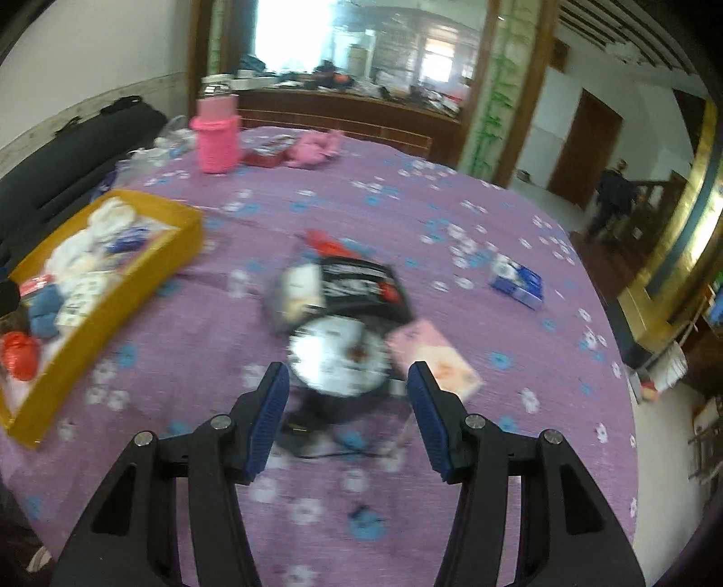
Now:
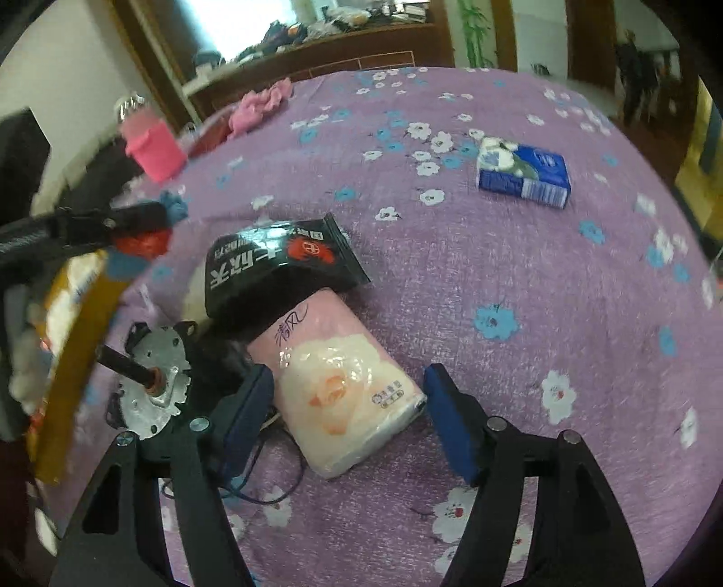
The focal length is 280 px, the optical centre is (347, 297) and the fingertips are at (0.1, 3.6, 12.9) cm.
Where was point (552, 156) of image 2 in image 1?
[535, 276]
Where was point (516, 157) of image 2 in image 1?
[517, 273]
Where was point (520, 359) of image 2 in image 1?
[512, 379]
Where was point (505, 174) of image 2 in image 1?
[509, 282]
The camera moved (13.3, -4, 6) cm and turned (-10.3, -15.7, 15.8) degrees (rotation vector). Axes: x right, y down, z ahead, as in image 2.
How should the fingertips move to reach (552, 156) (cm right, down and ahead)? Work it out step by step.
Match in image 1: (535, 276)
Lens distortion: too large to triangulate
Depth by eye ≈ 15.0 cm
Right of the camera ≈ 15.7 cm
Down from the camera ≈ -10.8 cm
From the fingertips = (right, down, depth) - fingertips = (15.7, -10.8, 15.0) - (0.1, 3.6, 12.9) = (15.6, -14.4, 2.1) cm
Would closing now pinch that exact spot? no
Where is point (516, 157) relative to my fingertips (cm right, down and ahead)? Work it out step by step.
Match in image 1: (517, 273)
Lens distortion: too large to triangulate
Depth by eye ≈ 15.6 cm
Right of the camera ≈ 12.3 cm
Down from the camera ≈ -10.1 cm
From the fingertips = (right, down, depth) - fingertips = (12.3, -10.1, 15.6) - (0.1, 3.6, 12.9) = (12.2, -13.7, 2.7) cm
Would closing now pinch that exact spot? no
